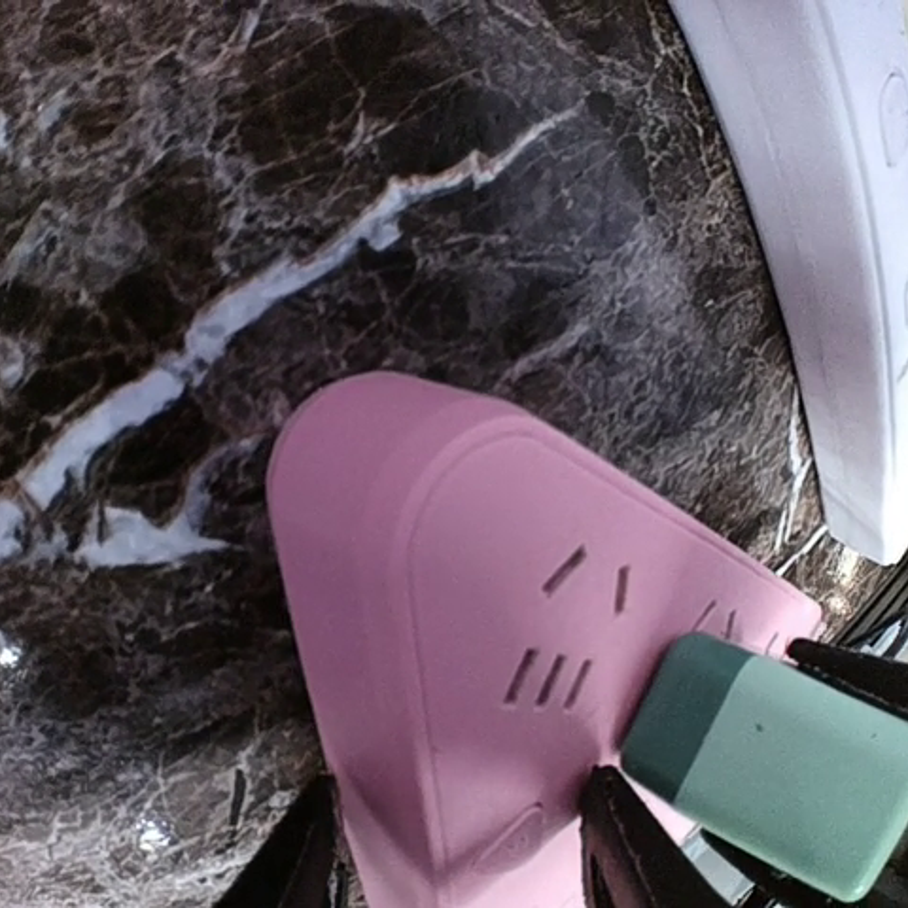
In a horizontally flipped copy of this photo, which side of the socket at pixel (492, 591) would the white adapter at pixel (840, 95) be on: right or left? left
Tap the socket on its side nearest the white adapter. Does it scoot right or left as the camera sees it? left
